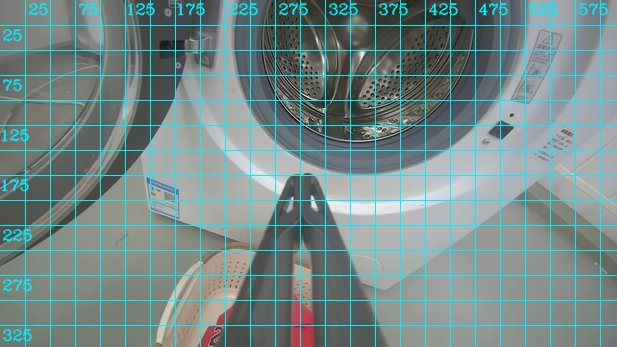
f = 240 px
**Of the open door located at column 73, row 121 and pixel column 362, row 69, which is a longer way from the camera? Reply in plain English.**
Pixel column 362, row 69, I'd say.

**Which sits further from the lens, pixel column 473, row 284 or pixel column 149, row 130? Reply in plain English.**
Pixel column 473, row 284 is further away.

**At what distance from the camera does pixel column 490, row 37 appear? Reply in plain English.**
Roughly 26.4 centimetres.

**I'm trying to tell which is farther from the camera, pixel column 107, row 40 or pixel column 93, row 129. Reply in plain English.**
I think pixel column 93, row 129.

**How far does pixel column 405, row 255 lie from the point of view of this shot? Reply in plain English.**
Its depth is about 49.4 centimetres.

